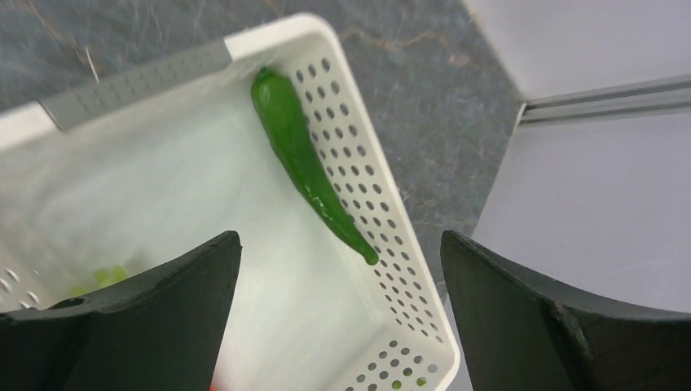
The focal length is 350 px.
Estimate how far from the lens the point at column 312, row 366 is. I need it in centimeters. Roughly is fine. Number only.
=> 31
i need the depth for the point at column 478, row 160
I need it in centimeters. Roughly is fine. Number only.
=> 43
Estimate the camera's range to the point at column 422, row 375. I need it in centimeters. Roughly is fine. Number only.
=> 30
